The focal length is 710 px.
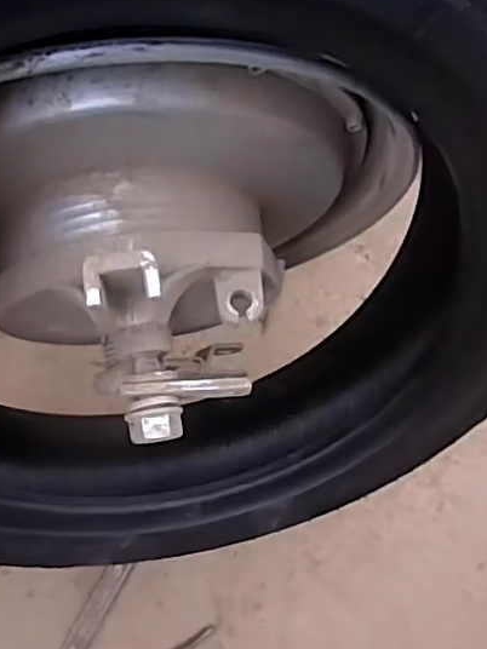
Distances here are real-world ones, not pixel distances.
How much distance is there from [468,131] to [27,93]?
141 mm

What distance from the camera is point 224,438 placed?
0.450 m

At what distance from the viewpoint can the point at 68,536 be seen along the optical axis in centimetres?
35.9

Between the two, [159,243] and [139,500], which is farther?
[139,500]

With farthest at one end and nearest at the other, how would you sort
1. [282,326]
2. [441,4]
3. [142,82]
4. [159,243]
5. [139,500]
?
[282,326], [139,500], [159,243], [142,82], [441,4]

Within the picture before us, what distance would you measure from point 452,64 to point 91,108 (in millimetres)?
114

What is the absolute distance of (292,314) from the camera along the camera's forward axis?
568 millimetres

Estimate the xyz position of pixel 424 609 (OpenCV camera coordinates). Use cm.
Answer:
(13.6, 21.5, 51.3)

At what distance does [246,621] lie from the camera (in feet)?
1.671

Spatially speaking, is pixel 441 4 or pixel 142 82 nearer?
pixel 441 4

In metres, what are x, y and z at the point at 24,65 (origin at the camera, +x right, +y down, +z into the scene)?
(-0.063, -0.072, 0.211)

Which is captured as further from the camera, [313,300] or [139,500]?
[313,300]

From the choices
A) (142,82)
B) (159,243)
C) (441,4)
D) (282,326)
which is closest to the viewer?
(441,4)

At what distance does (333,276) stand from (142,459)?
221mm

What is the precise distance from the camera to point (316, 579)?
519 mm

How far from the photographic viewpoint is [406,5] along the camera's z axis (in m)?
0.188

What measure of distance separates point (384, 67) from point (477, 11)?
0.086ft

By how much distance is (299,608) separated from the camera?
51.4cm

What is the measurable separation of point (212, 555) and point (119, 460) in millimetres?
128

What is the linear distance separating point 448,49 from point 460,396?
186 millimetres

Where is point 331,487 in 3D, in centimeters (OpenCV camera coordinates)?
(4.7, 8.9, 37.7)

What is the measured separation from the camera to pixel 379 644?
507mm

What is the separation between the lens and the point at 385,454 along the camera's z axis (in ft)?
1.219
